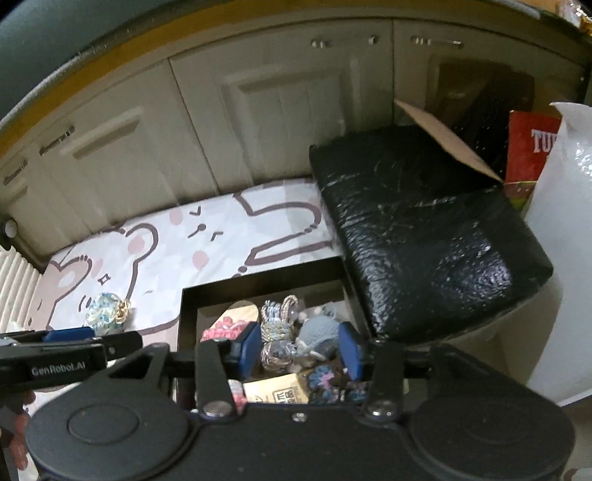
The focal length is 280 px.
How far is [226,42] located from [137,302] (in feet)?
1.384

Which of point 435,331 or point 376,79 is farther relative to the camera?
point 376,79

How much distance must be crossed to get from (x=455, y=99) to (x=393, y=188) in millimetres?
273

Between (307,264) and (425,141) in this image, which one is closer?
(307,264)

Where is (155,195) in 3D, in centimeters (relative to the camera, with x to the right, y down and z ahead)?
(-28.2, -9.4, 51.2)

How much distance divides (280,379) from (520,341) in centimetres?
39.1

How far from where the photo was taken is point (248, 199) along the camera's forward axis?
51.0cm

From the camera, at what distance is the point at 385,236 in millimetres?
307

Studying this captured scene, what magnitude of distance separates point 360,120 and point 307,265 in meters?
0.295

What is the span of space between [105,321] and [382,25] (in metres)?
0.614

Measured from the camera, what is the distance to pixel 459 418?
1.72 inches

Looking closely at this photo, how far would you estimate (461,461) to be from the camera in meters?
0.032

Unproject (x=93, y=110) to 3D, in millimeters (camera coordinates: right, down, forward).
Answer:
(-344, -227, 347)

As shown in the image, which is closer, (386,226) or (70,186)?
(386,226)

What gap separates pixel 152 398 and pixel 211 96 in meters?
0.442

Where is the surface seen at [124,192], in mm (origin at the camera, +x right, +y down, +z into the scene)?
(-348, -102, 489)

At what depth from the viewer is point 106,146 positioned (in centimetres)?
40.7

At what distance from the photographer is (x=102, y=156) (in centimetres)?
41.8

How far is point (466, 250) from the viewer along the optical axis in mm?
269

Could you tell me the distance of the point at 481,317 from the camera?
0.232 m

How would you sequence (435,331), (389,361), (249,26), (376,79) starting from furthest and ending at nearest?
(376,79) > (249,26) > (435,331) > (389,361)

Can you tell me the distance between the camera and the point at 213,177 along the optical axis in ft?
1.671

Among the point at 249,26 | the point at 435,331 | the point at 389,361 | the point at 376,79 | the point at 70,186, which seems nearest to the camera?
the point at 389,361
